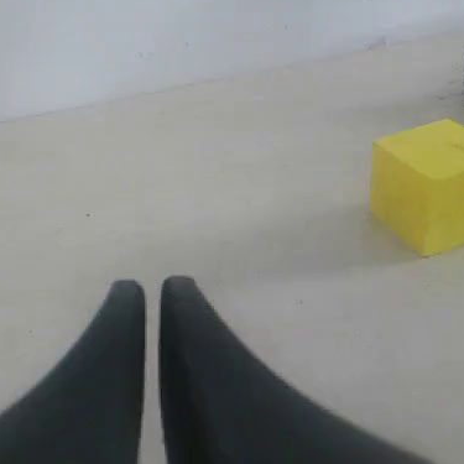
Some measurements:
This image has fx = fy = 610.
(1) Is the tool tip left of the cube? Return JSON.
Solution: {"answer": true}
